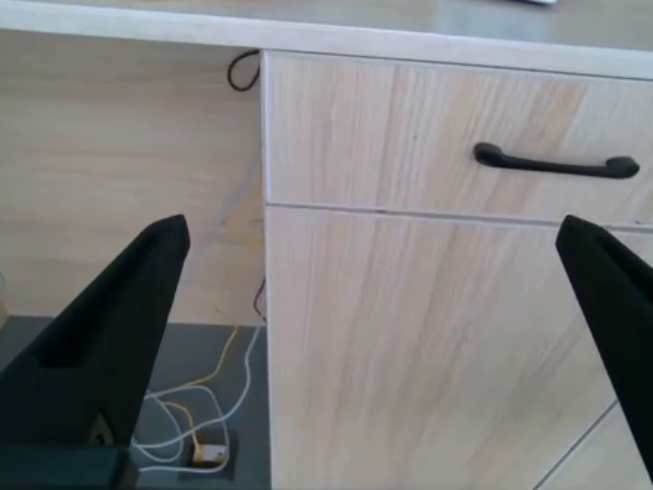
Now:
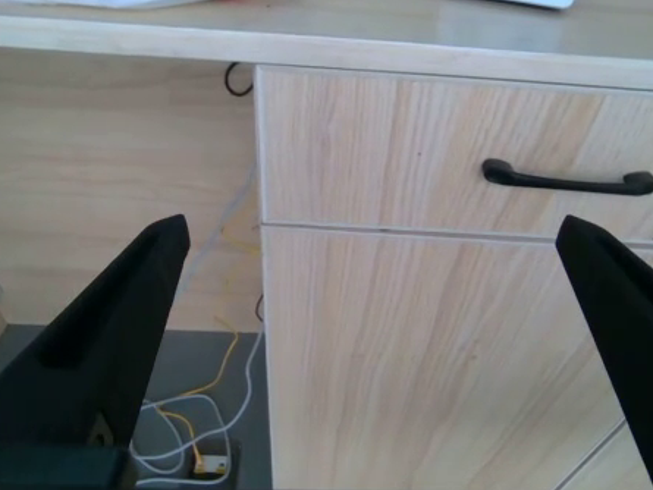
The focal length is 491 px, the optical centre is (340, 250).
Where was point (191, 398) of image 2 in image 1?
[190, 389]
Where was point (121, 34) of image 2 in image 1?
[139, 20]
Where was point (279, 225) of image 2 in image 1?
[282, 205]
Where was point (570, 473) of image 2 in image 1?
[559, 459]
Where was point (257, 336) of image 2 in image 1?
[255, 329]
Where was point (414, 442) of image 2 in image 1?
[409, 425]
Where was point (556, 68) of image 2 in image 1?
[543, 56]
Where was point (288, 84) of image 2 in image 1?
[293, 69]
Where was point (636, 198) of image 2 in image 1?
[618, 182]
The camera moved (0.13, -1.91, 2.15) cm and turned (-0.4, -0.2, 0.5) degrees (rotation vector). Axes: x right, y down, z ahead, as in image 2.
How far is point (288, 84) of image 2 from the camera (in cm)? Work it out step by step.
In image 1: (293, 69)
Lens distortion: small
Corrected for the turn = (293, 69) rotated by (0.4, 0.2, -0.5) degrees = (293, 66)
Disparity in y = 66 - 84 = -18 px
Pixels from centre = 66 - 250 = -184 px
Depth = (focal length · move down - pixels from centre · move ahead) / disparity = (491 · (-1.91) - (-184) · 2.15) / (-18) = (-937.81 - (-395.6)) / (-18) = -542.21 / (-18) = 30.1 cm
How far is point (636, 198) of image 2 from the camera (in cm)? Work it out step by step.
In image 1: (618, 182)
Lens distortion: small
Corrected for the turn = (618, 182) rotated by (0.4, 0.2, -0.5) degrees = (620, 176)
Disparity in y = 176 - 198 = -22 px
Pixels from centre = 176 - 250 = -74 px
Depth = (focal length · move down - pixels from centre · move ahead) / disparity = (491 · (-1.91) - (-74) · 2.15) / (-22) = (-937.81 - (-159.1)) / (-22) = -778.71 / (-22) = 35.4 cm
